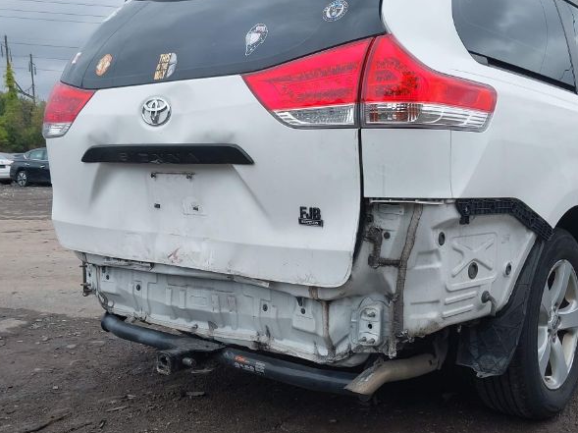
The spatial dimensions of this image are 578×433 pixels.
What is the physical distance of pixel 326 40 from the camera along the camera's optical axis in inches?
103

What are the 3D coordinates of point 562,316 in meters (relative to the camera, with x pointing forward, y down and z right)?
(3.38, 0.48, 1.30)

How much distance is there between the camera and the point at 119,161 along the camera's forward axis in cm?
312

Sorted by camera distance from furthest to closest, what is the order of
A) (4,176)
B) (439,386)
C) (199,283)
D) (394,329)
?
(4,176), (439,386), (199,283), (394,329)

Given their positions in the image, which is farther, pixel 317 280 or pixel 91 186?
pixel 91 186

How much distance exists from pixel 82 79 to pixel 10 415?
66.6 inches

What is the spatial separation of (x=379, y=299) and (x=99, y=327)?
318cm

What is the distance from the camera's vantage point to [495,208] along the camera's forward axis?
8.83 ft

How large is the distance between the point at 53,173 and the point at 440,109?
6.53 ft

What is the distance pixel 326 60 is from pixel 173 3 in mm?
1093

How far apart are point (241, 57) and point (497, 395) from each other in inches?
71.6

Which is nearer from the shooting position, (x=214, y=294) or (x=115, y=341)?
(x=214, y=294)

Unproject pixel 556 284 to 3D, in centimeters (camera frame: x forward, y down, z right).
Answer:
(328, 31, 124)

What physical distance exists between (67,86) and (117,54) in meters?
0.33

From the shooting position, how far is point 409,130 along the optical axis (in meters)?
2.43

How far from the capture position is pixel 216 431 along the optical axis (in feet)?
10.8

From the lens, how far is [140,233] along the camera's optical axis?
123 inches

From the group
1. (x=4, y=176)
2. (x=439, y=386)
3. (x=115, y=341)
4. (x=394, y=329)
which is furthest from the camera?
(x=4, y=176)

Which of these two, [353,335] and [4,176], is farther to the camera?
[4,176]

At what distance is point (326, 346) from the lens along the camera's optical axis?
2651 mm

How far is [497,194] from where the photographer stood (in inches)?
105

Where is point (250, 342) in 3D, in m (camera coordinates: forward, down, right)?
(2.90, 0.51, -0.15)

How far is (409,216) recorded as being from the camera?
2460 millimetres
